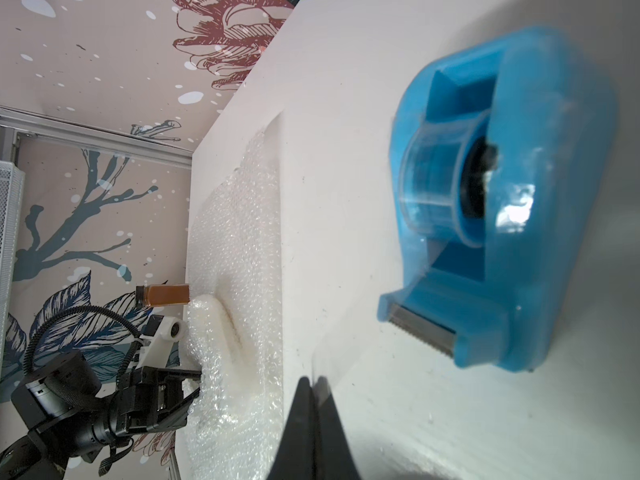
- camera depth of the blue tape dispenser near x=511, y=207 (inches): 3.1
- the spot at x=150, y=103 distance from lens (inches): 20.6
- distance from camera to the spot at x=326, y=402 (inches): 3.2
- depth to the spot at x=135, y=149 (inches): 26.5
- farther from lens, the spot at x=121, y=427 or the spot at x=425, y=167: spot at x=121, y=427
